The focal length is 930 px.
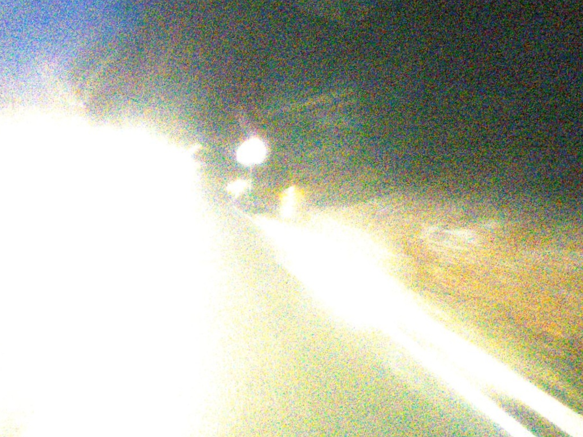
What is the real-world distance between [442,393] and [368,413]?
832 millimetres

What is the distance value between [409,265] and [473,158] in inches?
428

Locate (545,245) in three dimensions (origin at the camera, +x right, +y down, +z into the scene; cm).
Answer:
(323, 32, 1206)

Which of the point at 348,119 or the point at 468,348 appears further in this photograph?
the point at 348,119

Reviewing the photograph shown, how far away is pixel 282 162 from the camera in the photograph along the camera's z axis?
175 ft

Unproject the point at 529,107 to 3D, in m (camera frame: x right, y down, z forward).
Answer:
(5.70, -2.55, 22.47)

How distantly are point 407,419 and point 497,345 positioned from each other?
6.85 feet

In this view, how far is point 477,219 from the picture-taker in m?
15.9

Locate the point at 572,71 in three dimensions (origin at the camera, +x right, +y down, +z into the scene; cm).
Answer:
(516, -258, 1727)

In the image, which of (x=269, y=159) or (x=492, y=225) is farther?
(x=269, y=159)

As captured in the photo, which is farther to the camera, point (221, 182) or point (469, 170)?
point (221, 182)

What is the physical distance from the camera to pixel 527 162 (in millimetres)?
18626

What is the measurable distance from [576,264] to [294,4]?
2775 cm

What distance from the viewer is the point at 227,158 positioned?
53.1 meters

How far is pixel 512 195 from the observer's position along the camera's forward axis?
15873 mm

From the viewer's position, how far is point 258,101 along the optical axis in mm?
52925

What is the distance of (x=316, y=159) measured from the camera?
176ft

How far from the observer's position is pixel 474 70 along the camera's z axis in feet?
86.8

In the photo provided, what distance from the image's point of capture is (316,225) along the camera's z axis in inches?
988

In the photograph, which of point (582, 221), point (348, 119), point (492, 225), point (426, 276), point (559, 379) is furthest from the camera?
point (348, 119)

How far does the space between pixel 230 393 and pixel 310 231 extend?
641 inches

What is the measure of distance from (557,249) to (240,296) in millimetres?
3936

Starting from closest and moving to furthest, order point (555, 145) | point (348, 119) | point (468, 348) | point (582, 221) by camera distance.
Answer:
point (468, 348) → point (582, 221) → point (555, 145) → point (348, 119)
